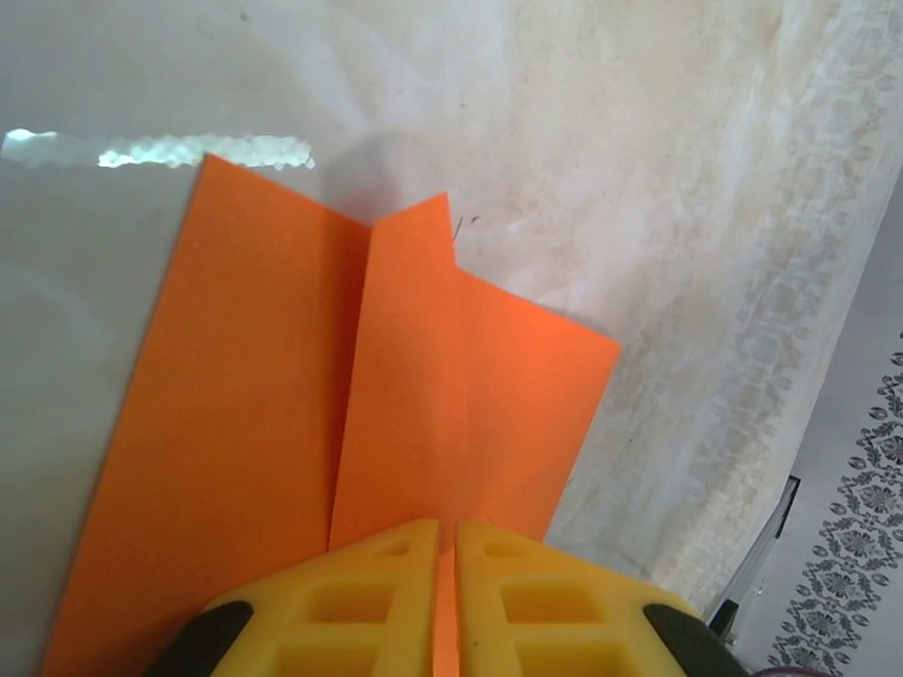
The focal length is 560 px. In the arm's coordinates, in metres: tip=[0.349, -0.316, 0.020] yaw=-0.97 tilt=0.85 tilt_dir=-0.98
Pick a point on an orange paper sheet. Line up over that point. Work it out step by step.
Orange paper sheet: pixel (215, 494)
Where the gripper would land: (433, 536)
Offset right in the image ≈ -0.033 m
Offset up in the image ≈ 0.031 m
Image right, in the arm's axes = (cos(yaw), sin(yaw)) = (cos(-0.97), sin(-0.97)) = (0.565, -0.825)
Image up, in the arm's axes = (-sin(yaw), cos(yaw)) = (0.825, 0.565)
Move = offset right · image right + offset up · image up = -0.033 · (0.565, -0.825) + 0.031 · (0.825, 0.565) = (0.007, 0.045) m
New position = tip + move = (0.349, -0.316) + (0.007, 0.045) = (0.356, -0.271) m
Length of the move = √(0.007² + 0.045²) = 0.046 m
Lined up before the move (within 0.02 m)? 0.046 ≥ 0.02, so no
